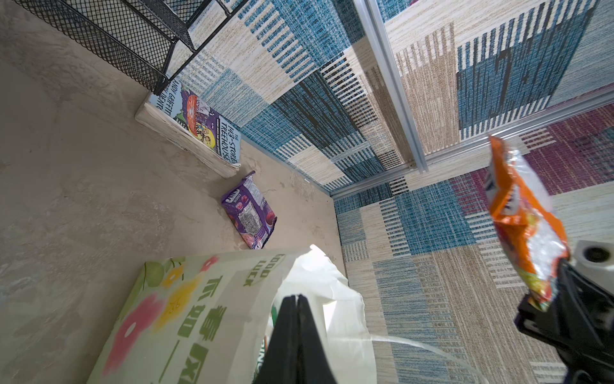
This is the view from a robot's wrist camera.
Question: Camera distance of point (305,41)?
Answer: roughly 43.0 centimetres

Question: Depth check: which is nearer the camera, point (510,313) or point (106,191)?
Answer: point (106,191)

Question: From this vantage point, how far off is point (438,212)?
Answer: roughly 75.7 centimetres

